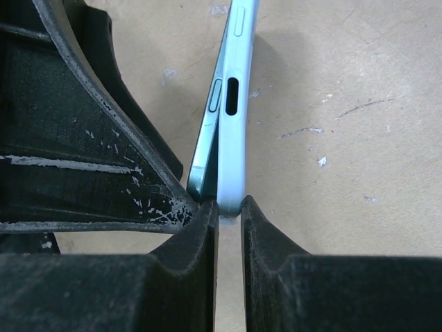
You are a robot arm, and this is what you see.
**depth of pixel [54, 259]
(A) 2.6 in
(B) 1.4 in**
(B) 1.4 in

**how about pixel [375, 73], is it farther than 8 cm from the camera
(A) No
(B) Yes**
(B) Yes

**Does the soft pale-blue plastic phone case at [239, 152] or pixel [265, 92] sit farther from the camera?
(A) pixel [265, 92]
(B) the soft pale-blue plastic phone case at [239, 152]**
(A) pixel [265, 92]

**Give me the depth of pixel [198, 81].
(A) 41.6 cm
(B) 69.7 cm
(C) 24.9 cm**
(C) 24.9 cm

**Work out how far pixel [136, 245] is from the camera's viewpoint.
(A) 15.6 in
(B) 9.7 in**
(B) 9.7 in

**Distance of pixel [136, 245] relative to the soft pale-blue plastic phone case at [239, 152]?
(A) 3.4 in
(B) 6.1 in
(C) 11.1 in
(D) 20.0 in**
(B) 6.1 in

